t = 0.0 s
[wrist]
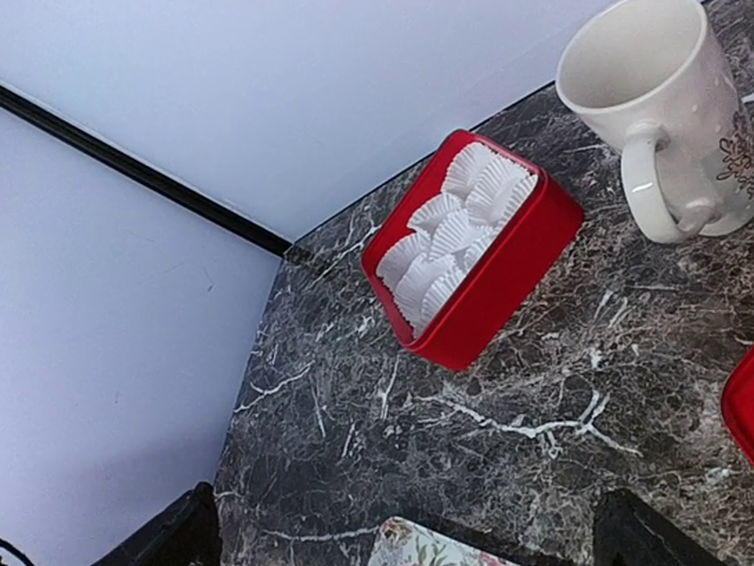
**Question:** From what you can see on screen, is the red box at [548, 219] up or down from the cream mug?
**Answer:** down

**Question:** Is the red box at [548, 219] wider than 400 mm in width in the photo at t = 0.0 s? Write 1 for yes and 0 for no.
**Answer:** 0

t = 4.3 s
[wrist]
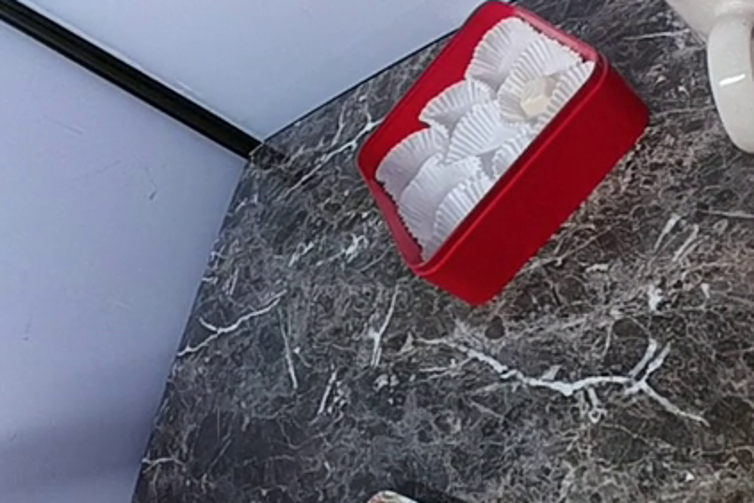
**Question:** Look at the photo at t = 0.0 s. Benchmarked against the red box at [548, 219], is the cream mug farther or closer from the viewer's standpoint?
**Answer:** closer

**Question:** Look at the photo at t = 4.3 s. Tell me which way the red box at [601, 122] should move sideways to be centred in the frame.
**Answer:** left

